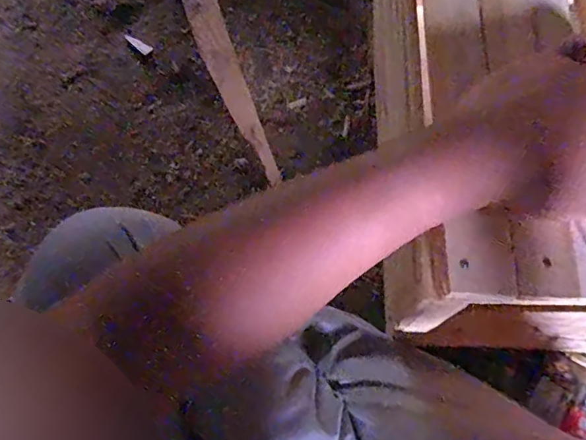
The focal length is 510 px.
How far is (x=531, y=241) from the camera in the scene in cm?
31.8

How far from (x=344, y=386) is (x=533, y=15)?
36.7cm

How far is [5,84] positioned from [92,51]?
0.145m

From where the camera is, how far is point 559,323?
60.7cm

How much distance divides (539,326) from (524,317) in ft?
0.064

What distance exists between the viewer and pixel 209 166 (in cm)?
71.5

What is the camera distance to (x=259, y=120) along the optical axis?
0.738 metres

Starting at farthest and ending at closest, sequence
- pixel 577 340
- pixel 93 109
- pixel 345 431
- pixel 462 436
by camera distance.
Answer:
pixel 93 109 > pixel 577 340 > pixel 345 431 > pixel 462 436

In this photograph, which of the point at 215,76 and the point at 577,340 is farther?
the point at 215,76

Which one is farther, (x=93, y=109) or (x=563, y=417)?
(x=93, y=109)

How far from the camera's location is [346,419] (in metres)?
0.501

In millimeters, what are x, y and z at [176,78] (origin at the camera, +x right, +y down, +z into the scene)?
(-180, -218, 753)

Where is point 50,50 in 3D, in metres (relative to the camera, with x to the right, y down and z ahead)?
(-0.390, -0.272, 0.766)

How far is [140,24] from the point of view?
782 mm

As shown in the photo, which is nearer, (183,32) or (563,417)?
(563,417)

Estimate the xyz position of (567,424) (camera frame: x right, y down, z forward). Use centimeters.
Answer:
(30.5, 22.8, 61.7)

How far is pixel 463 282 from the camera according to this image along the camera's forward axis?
0.317 m

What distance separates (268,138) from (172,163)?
0.470ft

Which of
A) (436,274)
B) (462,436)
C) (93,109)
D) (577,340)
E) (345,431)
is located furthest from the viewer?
(93,109)

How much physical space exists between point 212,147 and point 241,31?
206 mm

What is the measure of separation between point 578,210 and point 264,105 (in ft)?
1.664

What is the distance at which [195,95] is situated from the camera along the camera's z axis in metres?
0.751

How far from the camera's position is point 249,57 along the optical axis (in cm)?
77.0
